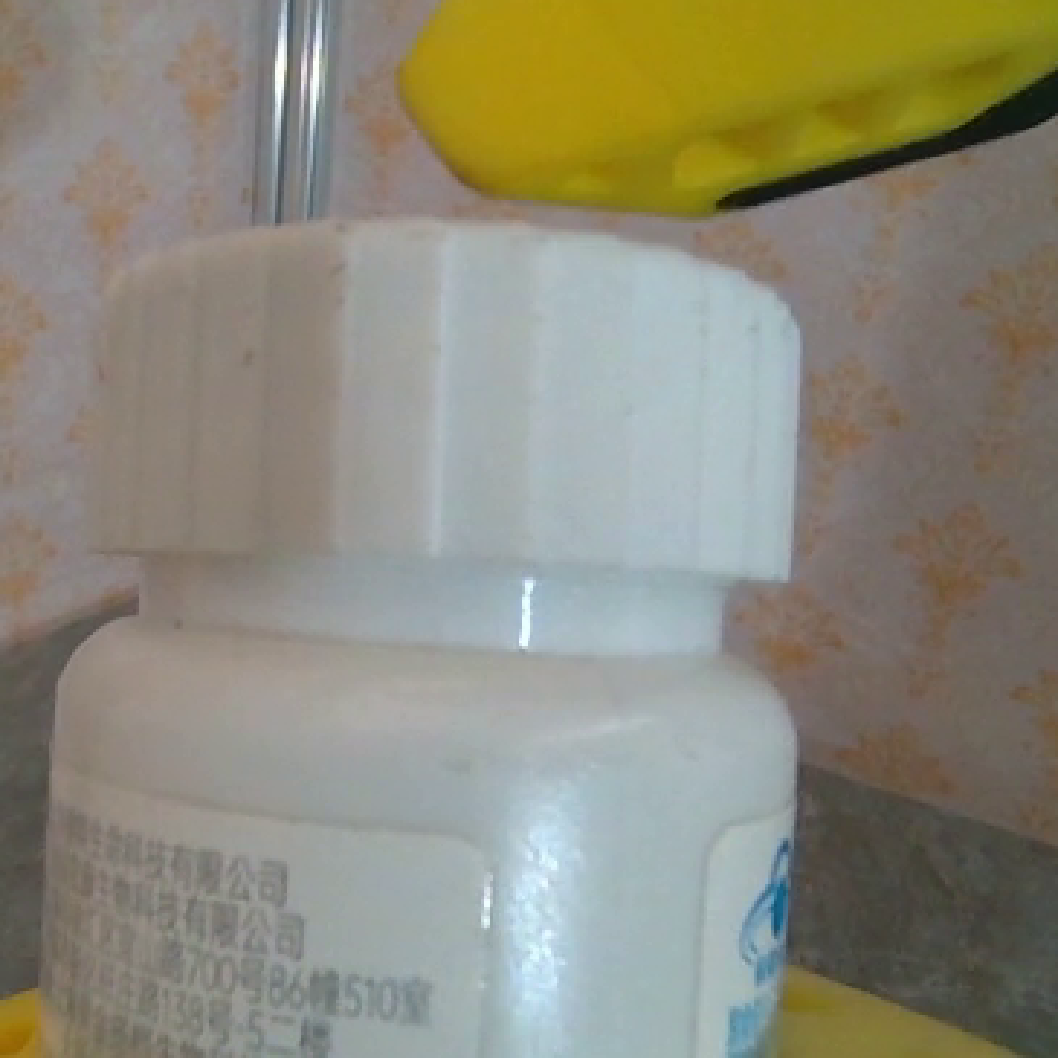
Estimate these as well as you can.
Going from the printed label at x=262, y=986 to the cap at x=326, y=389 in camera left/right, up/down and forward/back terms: 0.3 centimeters right, 2.9 centimeters up and 0.2 centimeters forward.
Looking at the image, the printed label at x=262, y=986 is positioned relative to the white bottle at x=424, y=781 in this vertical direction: down.
